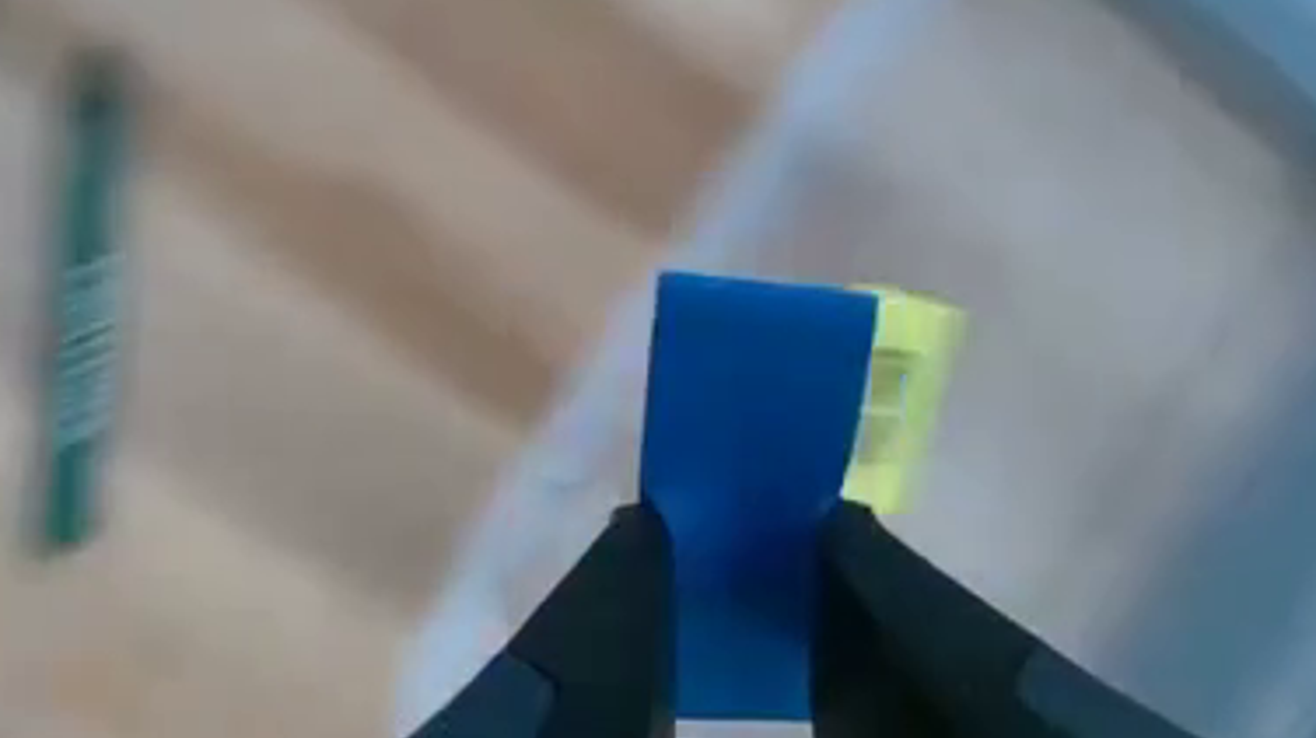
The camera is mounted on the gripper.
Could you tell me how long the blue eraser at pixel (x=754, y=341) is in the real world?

Roughly 4 centimetres

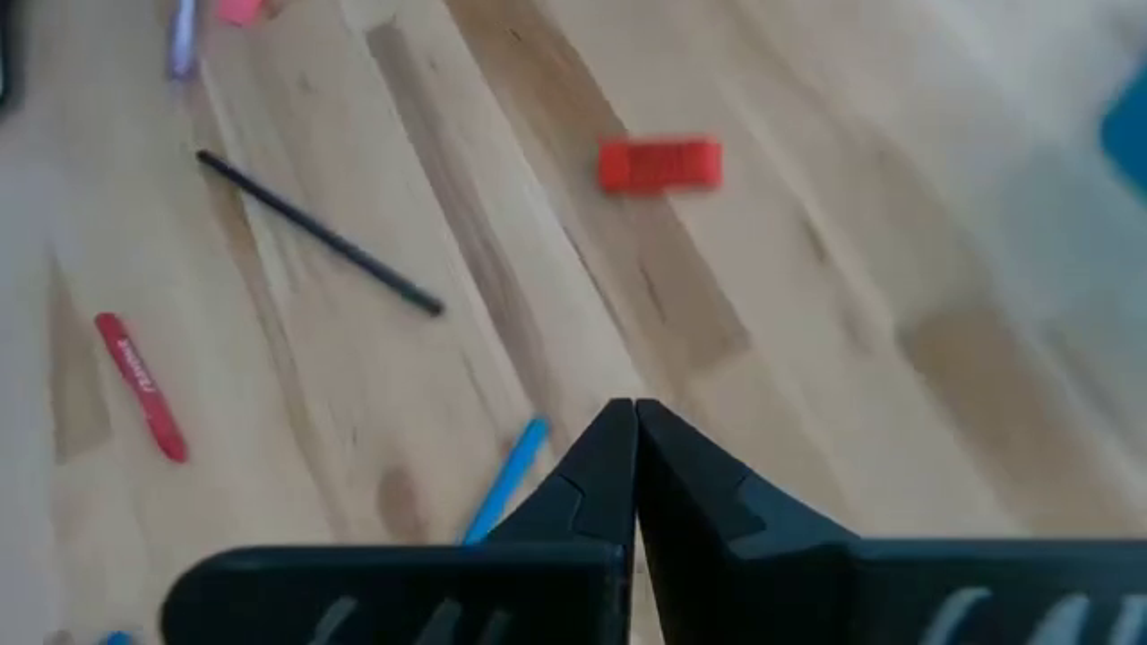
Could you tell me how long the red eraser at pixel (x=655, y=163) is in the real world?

Roughly 5 centimetres

